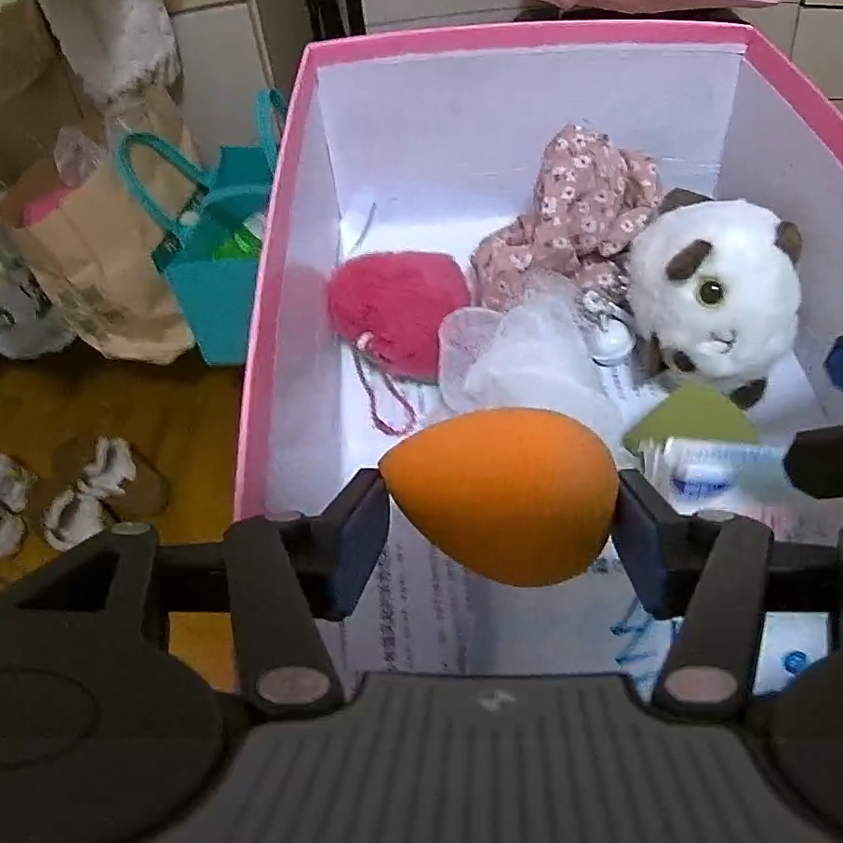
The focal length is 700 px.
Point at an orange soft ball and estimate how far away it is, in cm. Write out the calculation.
Position in the image: (512, 493)
Edge pixels: (393, 497), (615, 497)
Apparent size = 615 − 393 = 222 px
Physical size ≈ 4.8 cm
Depth = focal length × physical size / apparent size = 700 × 4.8 / 222 = 15.1 cm
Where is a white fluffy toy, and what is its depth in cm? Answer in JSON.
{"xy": [714, 283], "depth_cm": 23.6}
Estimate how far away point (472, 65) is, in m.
0.291
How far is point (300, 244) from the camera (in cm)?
23.1
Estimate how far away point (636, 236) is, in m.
0.270
